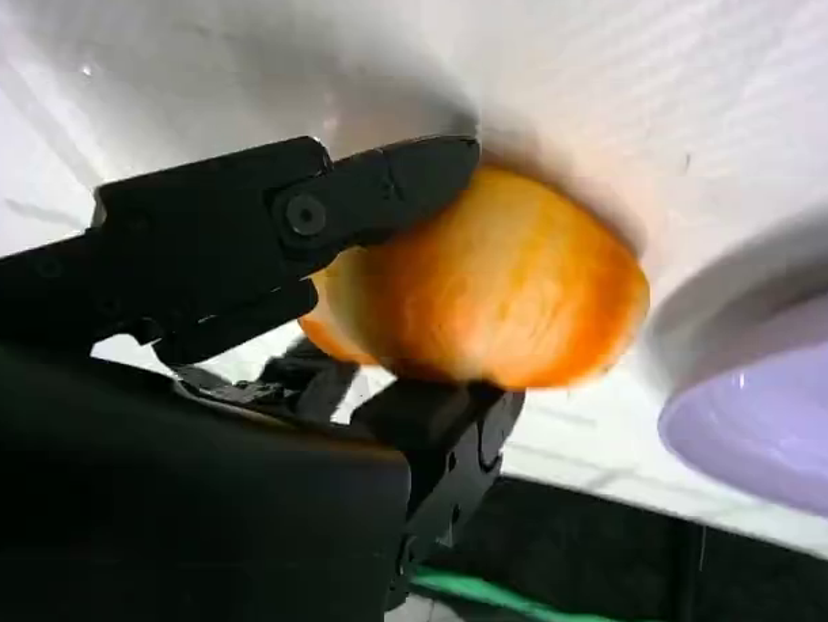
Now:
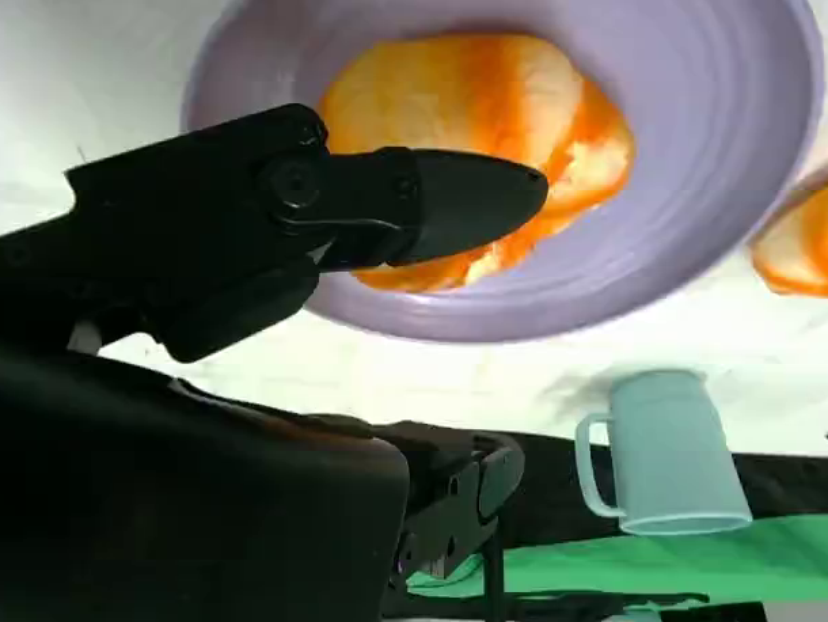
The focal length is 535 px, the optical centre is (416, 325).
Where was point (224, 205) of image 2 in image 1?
on the gripper
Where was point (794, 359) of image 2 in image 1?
out of view
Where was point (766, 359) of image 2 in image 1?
out of view
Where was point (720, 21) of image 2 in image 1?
out of view
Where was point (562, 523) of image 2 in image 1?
[763, 615]
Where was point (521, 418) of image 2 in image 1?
[794, 538]
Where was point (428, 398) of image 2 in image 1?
[698, 500]
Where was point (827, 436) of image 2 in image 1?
out of view
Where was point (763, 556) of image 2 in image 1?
out of view
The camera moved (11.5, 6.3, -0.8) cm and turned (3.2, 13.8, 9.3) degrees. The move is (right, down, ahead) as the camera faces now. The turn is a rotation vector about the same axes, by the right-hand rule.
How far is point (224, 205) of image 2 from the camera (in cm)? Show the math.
Match in image 1: it moves with the camera, so can't triangulate
Depth by eye ≈ 7.5 cm
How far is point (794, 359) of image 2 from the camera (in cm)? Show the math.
Match in image 1: out of view, so can't triangulate
Depth by eye ≈ 33.7 cm
